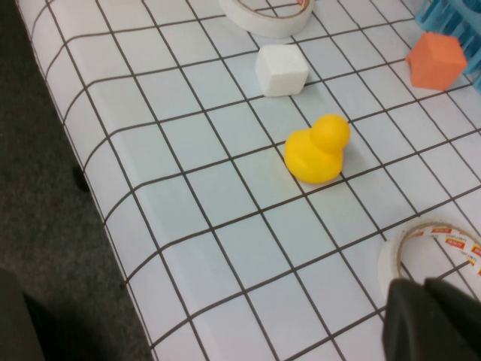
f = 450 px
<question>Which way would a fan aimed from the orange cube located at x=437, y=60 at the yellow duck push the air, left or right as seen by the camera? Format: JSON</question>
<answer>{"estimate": "left"}</answer>
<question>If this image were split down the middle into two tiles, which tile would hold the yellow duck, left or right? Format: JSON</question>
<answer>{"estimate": "right"}</answer>
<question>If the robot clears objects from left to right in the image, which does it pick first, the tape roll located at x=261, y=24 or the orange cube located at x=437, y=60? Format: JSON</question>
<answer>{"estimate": "the tape roll"}</answer>
